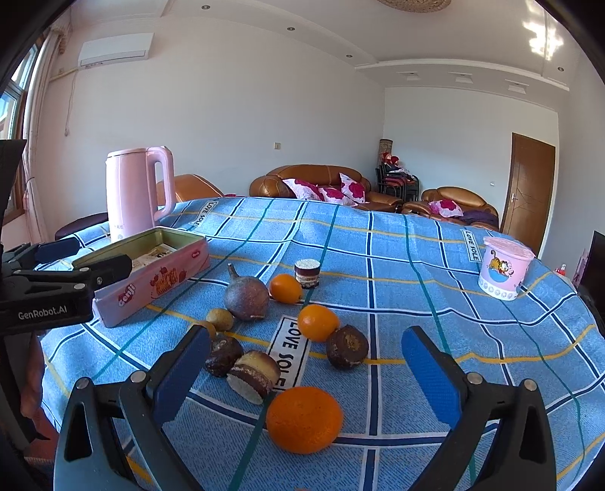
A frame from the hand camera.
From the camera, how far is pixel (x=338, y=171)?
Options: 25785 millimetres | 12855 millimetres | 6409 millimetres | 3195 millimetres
3195 millimetres
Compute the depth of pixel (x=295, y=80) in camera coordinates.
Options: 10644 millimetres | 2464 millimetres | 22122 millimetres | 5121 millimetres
2464 millimetres
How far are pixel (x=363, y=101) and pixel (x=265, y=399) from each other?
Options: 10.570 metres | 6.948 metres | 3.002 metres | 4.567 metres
4.567 metres
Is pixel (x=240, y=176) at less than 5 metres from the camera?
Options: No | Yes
Yes
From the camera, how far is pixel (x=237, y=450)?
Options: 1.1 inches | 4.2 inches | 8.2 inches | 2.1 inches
4.2 inches
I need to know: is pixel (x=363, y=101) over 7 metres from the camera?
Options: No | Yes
No
